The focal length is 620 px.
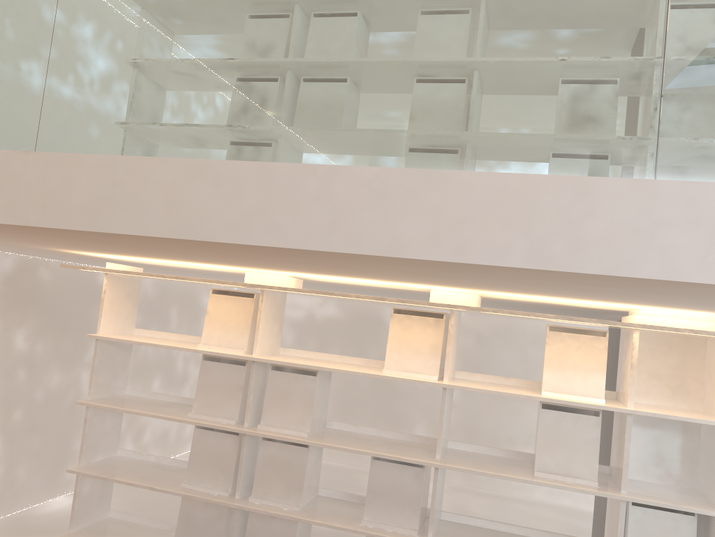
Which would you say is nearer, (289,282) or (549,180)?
(549,180)

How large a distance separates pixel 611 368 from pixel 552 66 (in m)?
3.18

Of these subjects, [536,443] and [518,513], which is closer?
[536,443]

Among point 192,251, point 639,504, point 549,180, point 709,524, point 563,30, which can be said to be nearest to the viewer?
point 549,180

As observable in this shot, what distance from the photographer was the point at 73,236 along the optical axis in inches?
79.9

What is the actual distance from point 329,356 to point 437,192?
176 cm

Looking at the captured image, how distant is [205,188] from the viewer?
1.67m

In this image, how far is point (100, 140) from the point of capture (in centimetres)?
190

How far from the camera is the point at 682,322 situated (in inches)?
95.2

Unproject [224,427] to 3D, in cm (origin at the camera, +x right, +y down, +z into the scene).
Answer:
(-61, 72, 282)

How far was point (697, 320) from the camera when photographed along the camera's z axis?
7.98 ft

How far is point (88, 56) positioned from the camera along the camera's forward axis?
195 centimetres

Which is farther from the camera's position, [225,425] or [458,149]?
[225,425]

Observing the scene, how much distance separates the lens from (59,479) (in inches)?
190

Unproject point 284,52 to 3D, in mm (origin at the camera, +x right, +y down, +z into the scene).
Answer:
(-209, -616, 1770)

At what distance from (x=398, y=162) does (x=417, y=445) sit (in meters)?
1.67

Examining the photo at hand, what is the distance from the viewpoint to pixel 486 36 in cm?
162

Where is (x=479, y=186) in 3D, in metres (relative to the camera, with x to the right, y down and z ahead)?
(0.29, -0.20, 1.48)

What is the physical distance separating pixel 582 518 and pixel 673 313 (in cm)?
414

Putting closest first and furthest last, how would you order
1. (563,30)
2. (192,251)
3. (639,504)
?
(563,30), (192,251), (639,504)

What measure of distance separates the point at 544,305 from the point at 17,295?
3481 mm

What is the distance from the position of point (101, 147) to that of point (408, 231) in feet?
3.38

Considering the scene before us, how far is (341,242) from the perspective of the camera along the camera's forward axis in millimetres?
1552
